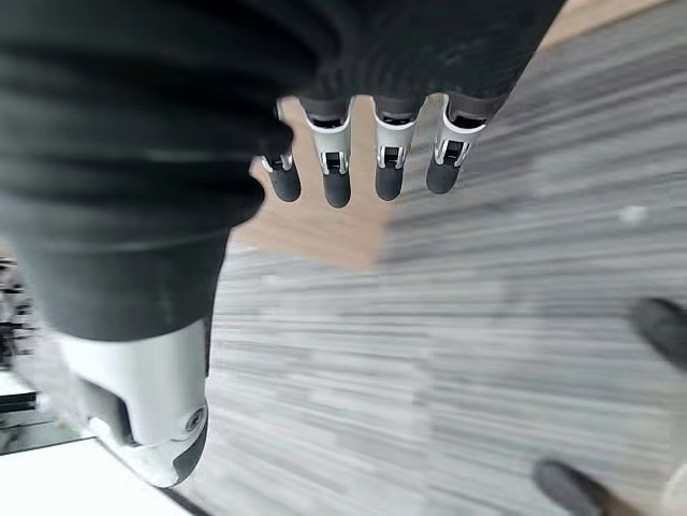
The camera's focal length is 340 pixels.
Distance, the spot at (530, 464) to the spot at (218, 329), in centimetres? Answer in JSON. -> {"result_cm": 97.9}
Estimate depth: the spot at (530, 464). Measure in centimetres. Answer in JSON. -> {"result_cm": 56.3}
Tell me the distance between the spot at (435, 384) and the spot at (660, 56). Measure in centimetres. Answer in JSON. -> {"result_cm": 65.2}
